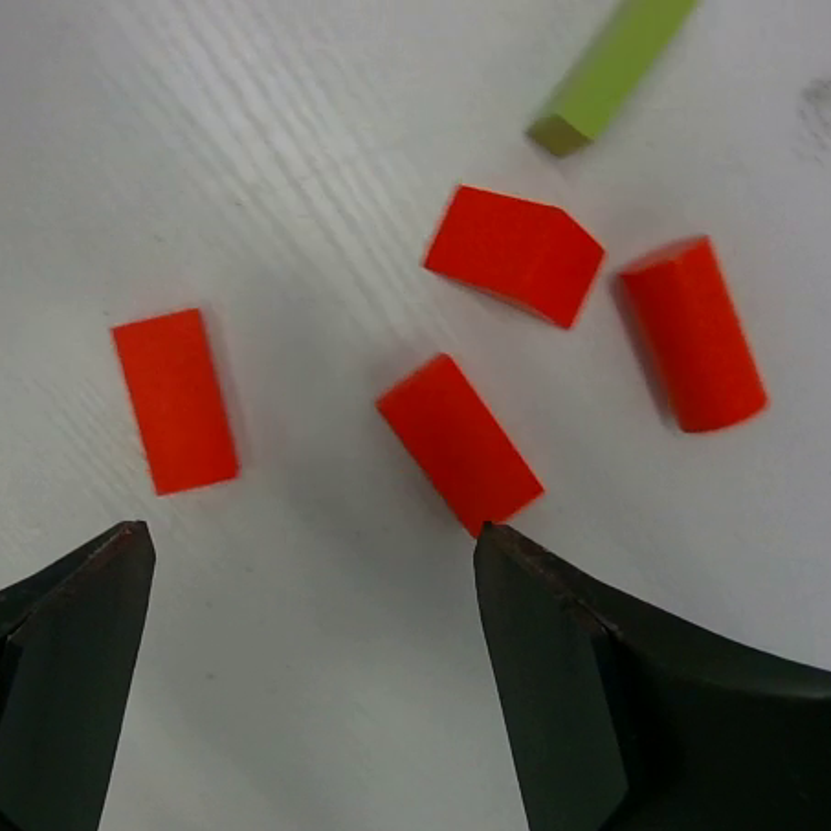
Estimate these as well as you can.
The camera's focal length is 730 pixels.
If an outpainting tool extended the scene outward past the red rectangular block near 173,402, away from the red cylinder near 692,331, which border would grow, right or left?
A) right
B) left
B
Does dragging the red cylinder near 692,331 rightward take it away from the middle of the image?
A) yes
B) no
A
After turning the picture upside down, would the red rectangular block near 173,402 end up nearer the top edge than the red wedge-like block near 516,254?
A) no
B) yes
B
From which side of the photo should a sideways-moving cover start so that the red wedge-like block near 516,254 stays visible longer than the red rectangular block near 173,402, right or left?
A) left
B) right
A
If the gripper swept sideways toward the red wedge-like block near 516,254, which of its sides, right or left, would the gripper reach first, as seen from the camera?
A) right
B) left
B
